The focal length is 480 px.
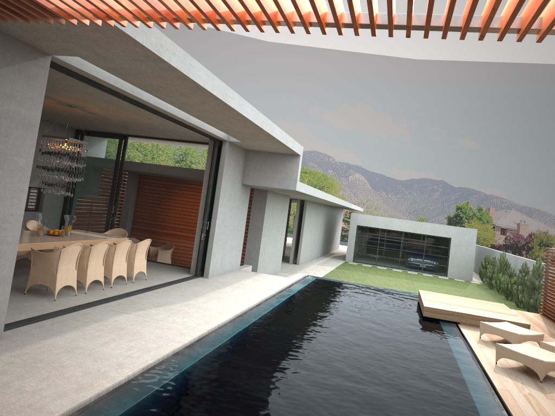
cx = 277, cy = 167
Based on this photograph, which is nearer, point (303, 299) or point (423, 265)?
point (303, 299)

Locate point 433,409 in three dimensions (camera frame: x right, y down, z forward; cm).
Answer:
(162, 252, 499)

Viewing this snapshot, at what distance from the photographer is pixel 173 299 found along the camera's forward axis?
847cm

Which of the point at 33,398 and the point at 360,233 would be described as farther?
the point at 360,233

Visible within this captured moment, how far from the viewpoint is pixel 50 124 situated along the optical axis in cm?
1243

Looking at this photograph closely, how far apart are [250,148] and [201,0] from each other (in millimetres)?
9357

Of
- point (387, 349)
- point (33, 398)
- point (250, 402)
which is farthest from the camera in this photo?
point (387, 349)

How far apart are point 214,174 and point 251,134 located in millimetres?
2012

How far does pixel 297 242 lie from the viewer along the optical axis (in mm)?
22829

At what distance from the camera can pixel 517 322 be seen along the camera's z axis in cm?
944

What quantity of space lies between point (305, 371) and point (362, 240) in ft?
73.0

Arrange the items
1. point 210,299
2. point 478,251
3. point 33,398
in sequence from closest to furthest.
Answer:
point 33,398, point 210,299, point 478,251

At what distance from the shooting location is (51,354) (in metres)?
5.08

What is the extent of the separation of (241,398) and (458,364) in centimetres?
370

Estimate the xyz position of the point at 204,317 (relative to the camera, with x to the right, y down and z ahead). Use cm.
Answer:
(-115, 235, 753)

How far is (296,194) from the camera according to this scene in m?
15.9

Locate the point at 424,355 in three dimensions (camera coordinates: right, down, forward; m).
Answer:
(2.16, 2.75, 7.04)

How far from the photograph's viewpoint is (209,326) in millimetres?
7030

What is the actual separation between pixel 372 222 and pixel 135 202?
1481 cm

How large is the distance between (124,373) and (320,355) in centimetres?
264

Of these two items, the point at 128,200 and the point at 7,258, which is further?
the point at 128,200

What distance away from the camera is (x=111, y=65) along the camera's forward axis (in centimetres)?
572

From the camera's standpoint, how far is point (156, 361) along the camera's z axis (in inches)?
210
